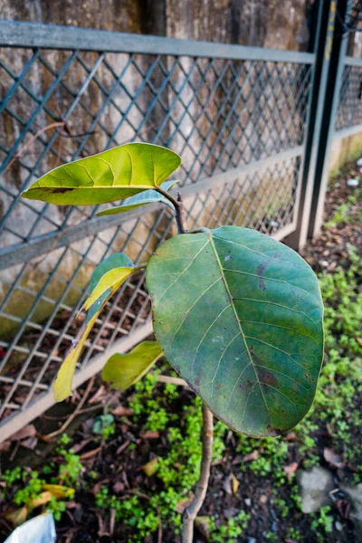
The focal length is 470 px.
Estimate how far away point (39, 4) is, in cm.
98.6
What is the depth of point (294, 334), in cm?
34.0
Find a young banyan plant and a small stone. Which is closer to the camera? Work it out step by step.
Young banyan plant: pixel (202, 303), depth ~ 35.2 cm
Small stone: pixel (315, 489), depth ~ 84.5 cm
Compare the depths: 35.2 < 84.5
Closer: young banyan plant
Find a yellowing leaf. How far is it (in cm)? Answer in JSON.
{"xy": [107, 176], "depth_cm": 35.0}
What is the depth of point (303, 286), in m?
0.350
